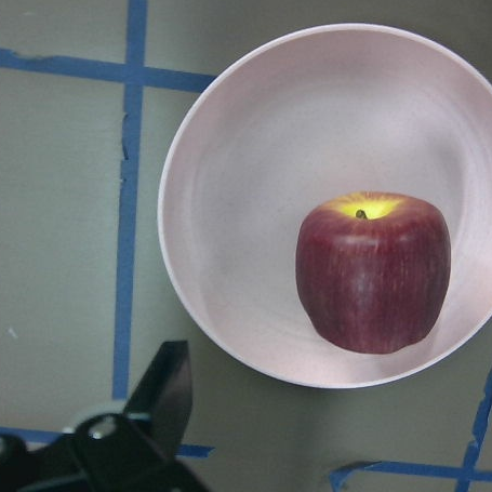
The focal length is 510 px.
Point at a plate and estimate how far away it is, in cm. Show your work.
Pixel: (332, 110)
Edges: (345, 24), (345, 387)
Span in pixels = 387 - 24 = 363 px
Real span ≈ 19.7 cm
Distance from the camera = focal length · real span / span in pixels = 510 · 19.7 / 363 = 27.7 cm
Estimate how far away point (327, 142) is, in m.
0.276
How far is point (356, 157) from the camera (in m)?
0.279
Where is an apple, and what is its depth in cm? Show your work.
Pixel: (373, 253)
Edges: (295, 272), (449, 272)
Span in pixels = 449 - 295 = 154 px
Real span ≈ 7.2 cm
Distance from the camera = focal length · real span / span in pixels = 510 · 7.2 / 154 = 23.8 cm
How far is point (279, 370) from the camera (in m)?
0.292
